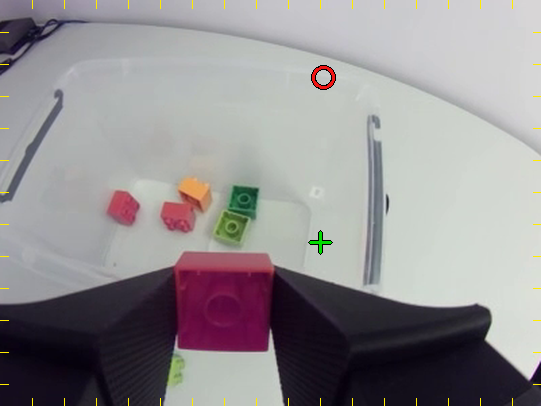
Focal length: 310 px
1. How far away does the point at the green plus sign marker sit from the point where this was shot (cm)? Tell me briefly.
Looks like 34.5 centimetres.
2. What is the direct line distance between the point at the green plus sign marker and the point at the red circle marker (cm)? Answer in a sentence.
I'd say 19.0 centimetres.
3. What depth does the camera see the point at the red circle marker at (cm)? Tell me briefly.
21.5 centimetres from the camera.
